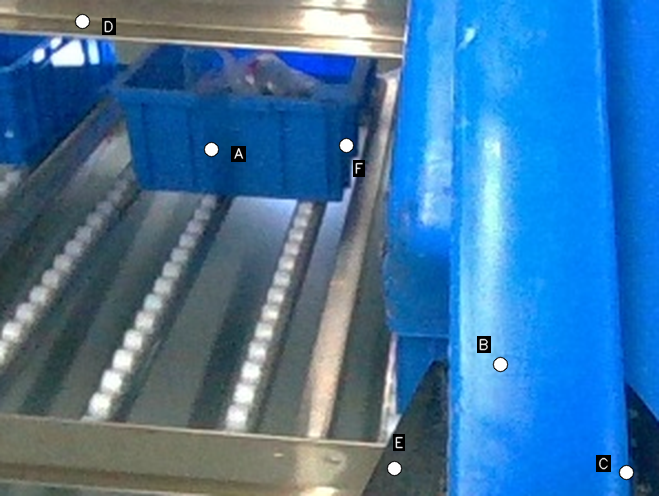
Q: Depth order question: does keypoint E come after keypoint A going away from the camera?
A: No.
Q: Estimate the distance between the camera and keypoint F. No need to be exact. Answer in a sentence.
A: In this image, the depth of keypoint F is roughly 129 centimeters.
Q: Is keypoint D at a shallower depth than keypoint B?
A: No.
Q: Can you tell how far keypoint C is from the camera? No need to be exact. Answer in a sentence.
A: The image puts keypoint C at a depth of 8 centimeters.
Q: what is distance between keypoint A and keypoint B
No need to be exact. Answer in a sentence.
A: The vector from keypoint A to keypoint B has a length of 125 centimeters.
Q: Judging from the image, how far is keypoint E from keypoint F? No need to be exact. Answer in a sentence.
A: The straight-line distance between keypoint E and keypoint F is 122 centimeters.
